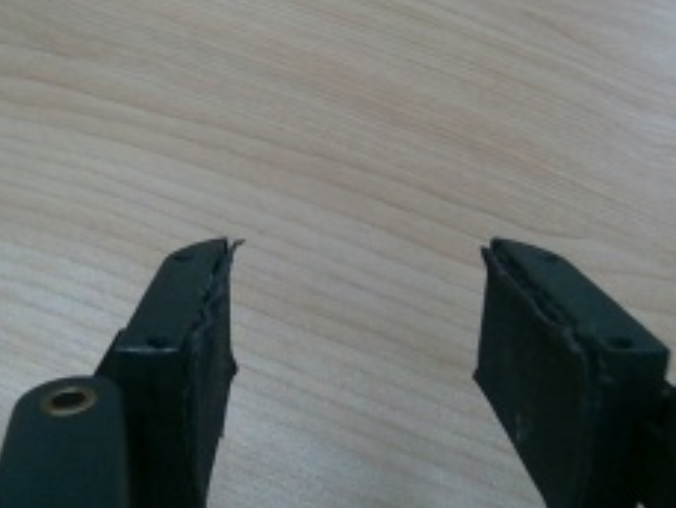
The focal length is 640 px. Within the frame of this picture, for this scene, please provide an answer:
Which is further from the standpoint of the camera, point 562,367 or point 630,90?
point 630,90

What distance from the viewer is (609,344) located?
7.2 centimetres

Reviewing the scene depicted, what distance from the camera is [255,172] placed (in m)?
0.182

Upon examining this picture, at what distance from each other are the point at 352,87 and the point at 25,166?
0.102 m

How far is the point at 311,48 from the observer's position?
8.44 inches

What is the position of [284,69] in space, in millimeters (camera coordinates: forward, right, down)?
(207, -18, -60)

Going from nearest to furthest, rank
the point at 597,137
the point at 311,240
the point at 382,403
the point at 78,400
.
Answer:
the point at 78,400 < the point at 382,403 < the point at 311,240 < the point at 597,137

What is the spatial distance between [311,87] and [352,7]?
0.148ft

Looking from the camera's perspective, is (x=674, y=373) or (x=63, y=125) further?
(x=63, y=125)

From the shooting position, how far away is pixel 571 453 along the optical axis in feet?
0.249

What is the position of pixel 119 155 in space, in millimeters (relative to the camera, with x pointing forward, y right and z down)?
(180, -63, -28)

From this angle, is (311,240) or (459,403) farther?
(311,240)

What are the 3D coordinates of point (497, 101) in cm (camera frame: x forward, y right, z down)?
(20.9, 5.1, -4.9)

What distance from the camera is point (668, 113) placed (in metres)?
0.214

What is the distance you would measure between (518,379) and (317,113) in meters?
0.128

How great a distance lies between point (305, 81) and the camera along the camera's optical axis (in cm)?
20.5

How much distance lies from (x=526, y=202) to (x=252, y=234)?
0.260 feet

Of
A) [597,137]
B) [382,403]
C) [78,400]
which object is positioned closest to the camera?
[78,400]

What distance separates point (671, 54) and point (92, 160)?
20.0 cm

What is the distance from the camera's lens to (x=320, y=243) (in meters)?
0.171

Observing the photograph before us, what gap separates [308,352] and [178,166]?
67 mm

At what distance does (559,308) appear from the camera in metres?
0.081

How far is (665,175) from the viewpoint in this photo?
199mm
